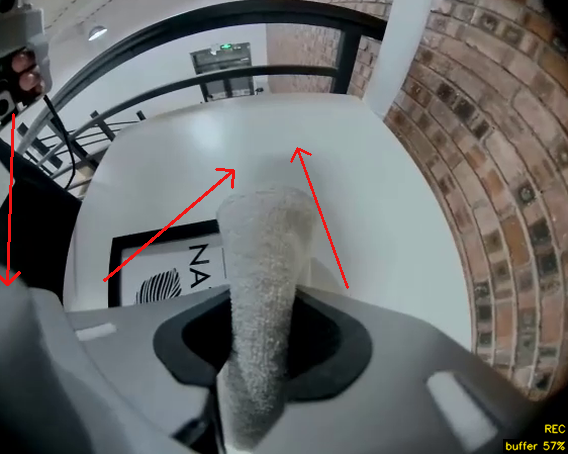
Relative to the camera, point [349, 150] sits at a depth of 0.204 m.
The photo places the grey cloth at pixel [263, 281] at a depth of 0.080 m.
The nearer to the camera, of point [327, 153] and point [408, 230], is point [408, 230].
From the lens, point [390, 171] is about 0.193 m away.
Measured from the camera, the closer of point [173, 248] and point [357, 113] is point [173, 248].
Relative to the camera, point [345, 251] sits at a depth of 0.155 m.
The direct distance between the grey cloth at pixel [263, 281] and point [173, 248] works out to 0.122 m.
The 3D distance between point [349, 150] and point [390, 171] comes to 0.069 m.
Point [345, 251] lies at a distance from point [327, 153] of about 0.136 m.
